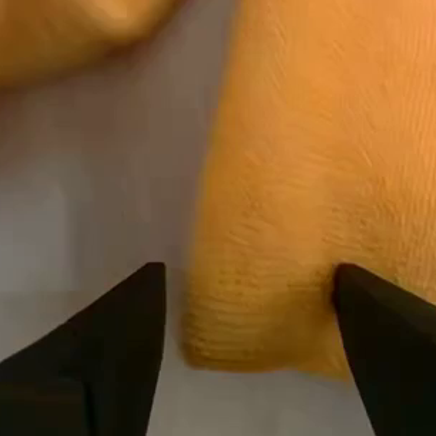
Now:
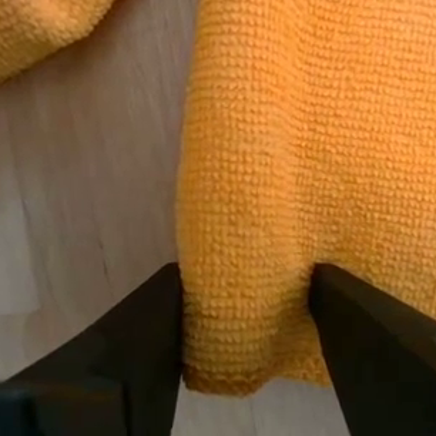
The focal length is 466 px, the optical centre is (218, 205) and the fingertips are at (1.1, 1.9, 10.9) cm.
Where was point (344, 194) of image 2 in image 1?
[372, 194]
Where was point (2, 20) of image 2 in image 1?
[66, 15]
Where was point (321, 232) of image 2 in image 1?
[346, 231]
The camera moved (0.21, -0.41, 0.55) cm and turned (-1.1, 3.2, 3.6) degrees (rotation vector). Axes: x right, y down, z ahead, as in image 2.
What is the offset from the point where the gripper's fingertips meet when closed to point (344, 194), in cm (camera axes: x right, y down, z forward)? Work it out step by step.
Same point in image 1: (372, 194)
Lens distortion: small
Without the rotation = (372, 194) rotated by (1.1, -3.2, -3.6) degrees = (343, 177)
Parallax in y = 177 − 194 = -17 px
Pixels from centre = 177 − 205 = -28 px
Depth = (focal length × move down − pixels from centre × move ahead) / parallax = (466 × (-0.41) − (-28) × 0.55) / (-17) = (-191.06 − (-15.4)) / (-17) = -175.66 / (-17) = 10.3 cm
Right of the camera = (x − centre x) × depth / focal length = (344 − 218) × 10.3 / 466 = 2.8 cm
Down from the camera = (y − centre y) × depth / focal length = (194 − 205) × 10.3 / 466 = -0.2 cm
Offset = (right, down, depth) − fingertips = (2.8, -0.2, 10.3) − (1.1, 1.9, 10.9) = (1.7, -2.1, -0.6) cm
If I closed now, would that point be between the fingertips? no
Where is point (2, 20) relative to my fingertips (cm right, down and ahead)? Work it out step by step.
Same point in image 1: (66, 15)
Lens distortion: small, but the parallax is too slight for a reliable depth
Depth by eye ≈ 9.5 cm
Right of the camera = (x − centre x) × depth / focal length = (2 − 218) × 9.5 / 466 = -4.4 cm
Down from the camera = (y − centre y) × depth / focal length = (20 − 205) × 9.5 / 466 = -3.8 cm
Offset = (right, down, depth) − fingertips = (-4.4, -3.8, 9.5) − (1.1, 1.9, 10.9) = (-5.5, -5.7, -1.4) cm
If I closed now, would that point be between the fingertips? no
